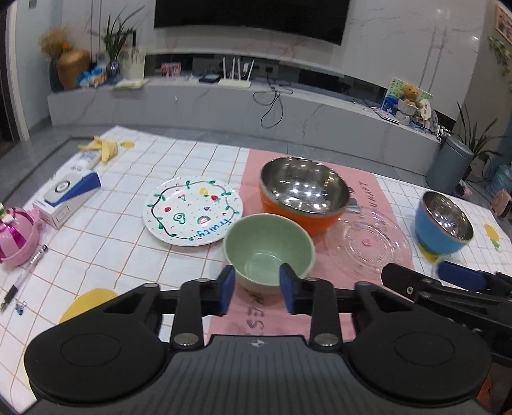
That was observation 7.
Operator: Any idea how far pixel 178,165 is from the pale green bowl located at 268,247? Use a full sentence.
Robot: Between pixel 178,165 and the pale green bowl located at 268,247, the distance is 241 mm.
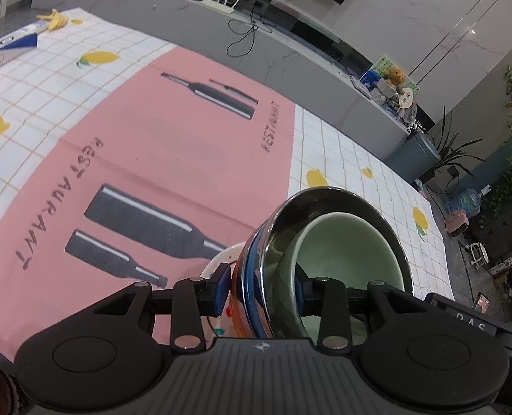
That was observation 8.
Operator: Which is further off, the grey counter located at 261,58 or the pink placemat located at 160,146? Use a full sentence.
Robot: Of the grey counter located at 261,58 and the pink placemat located at 160,146, the more remote from the camera is the grey counter.
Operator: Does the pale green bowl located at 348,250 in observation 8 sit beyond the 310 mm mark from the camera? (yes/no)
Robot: no
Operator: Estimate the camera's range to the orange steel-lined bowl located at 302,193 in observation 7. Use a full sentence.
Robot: The distance from the camera to the orange steel-lined bowl located at 302,193 in observation 7 comes out to 328 mm.
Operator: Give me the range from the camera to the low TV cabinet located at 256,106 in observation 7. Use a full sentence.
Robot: The depth of the low TV cabinet located at 256,106 in observation 7 is 1269 mm.
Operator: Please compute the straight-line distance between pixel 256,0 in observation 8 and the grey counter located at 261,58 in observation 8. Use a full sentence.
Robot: As the crow flies, pixel 256,0 in observation 8 to the grey counter located at 261,58 in observation 8 is 420 mm.
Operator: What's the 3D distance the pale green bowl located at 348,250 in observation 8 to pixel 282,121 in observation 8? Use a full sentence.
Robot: The estimated distance from pixel 282,121 in observation 8 to the pale green bowl located at 348,250 in observation 8 is 323 mm.
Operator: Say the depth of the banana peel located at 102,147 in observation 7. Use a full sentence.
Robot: From where the picture was taken, the banana peel located at 102,147 in observation 7 is about 396 mm away.
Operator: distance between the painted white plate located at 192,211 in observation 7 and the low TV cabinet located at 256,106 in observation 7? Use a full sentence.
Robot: The segment joining the painted white plate located at 192,211 in observation 7 and the low TV cabinet located at 256,106 in observation 7 has a length of 1127 mm.
